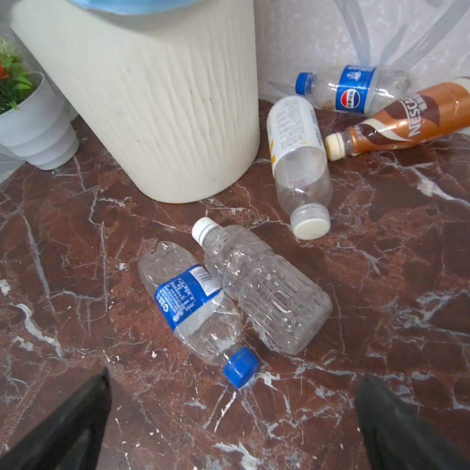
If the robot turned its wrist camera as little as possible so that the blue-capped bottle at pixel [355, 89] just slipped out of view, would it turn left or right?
left
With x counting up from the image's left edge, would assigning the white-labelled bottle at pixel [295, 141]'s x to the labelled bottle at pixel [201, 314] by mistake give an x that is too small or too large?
too large
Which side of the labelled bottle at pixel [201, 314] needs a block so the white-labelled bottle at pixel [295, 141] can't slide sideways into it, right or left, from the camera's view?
right
